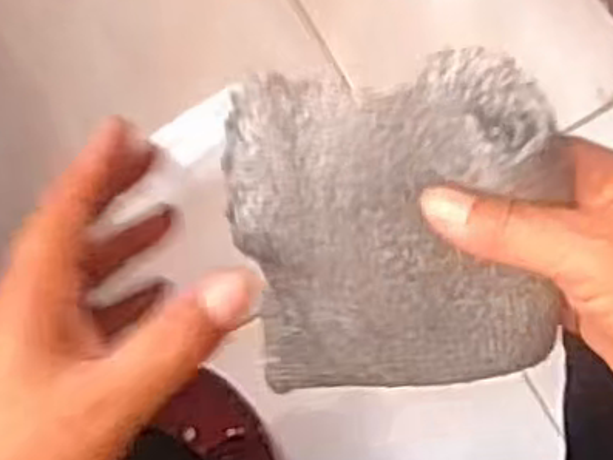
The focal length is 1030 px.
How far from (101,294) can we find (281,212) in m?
0.092

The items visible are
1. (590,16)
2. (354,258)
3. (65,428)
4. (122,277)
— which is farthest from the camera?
(590,16)

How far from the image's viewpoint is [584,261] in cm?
30.5

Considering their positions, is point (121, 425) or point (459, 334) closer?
point (121, 425)

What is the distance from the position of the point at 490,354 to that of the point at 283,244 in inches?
3.31

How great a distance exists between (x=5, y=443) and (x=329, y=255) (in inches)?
4.66

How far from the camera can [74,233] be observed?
0.360 m

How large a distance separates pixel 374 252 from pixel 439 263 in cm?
2.2

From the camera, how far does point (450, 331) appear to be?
364mm

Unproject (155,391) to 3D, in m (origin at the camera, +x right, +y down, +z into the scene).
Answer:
(-0.046, 0.049, 0.321)

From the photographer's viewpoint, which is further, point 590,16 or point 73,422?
point 590,16

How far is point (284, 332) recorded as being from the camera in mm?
384

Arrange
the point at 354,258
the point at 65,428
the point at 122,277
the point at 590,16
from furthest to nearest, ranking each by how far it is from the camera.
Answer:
the point at 590,16 > the point at 122,277 > the point at 354,258 > the point at 65,428

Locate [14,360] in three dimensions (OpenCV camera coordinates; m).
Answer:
(-0.089, 0.040, 0.327)

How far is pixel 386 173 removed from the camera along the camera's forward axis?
337mm

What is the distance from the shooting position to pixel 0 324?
0.338m

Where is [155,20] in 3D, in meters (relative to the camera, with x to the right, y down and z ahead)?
(-0.126, -0.175, 0.878)

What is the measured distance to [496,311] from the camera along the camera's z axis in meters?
0.358

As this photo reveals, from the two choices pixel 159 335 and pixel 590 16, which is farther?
pixel 590 16

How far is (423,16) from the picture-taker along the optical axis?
82.9cm

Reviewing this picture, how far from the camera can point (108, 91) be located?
0.872 meters

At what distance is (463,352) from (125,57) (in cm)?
58.0

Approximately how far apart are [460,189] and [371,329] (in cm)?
6.9
